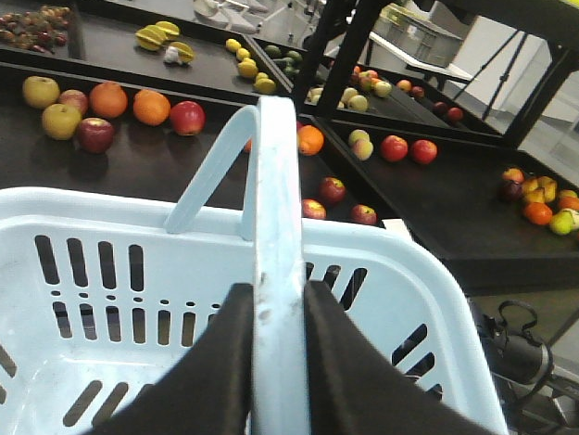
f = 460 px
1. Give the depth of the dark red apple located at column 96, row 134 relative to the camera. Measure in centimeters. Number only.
99.8
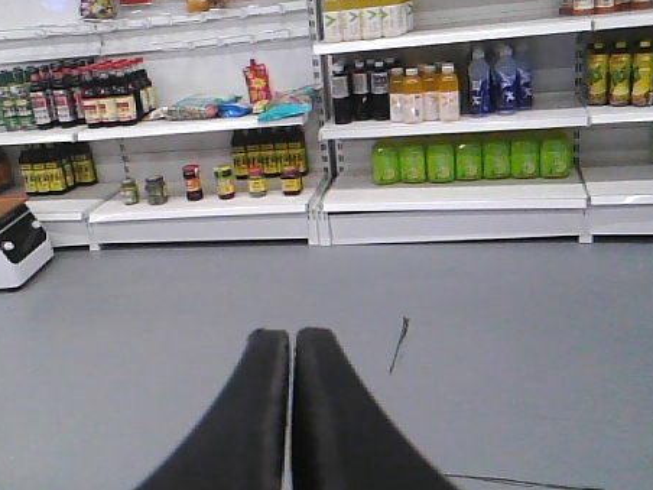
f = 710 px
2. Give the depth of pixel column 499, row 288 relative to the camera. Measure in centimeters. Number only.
217.1
